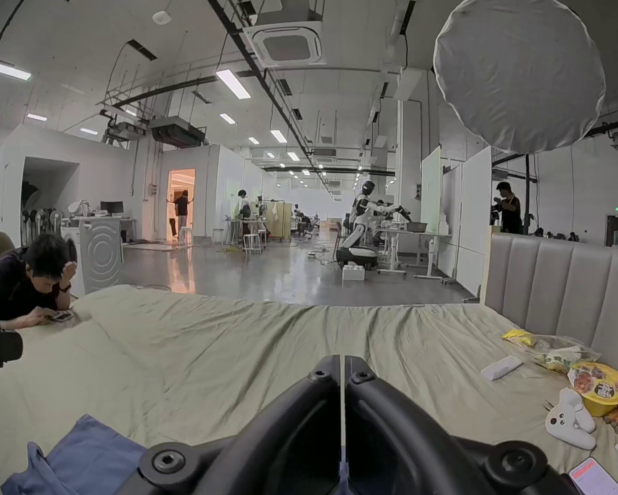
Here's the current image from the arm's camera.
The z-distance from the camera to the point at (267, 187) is 7.44 metres.
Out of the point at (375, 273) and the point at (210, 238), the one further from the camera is the point at (210, 238).
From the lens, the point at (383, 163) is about 6.83 metres away.
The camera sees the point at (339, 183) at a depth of 7.07 metres.
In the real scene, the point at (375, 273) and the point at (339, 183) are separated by 3.87 metres, point to point.
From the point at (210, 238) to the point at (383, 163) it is 5.43 metres.
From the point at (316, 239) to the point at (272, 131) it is 3.59 metres.
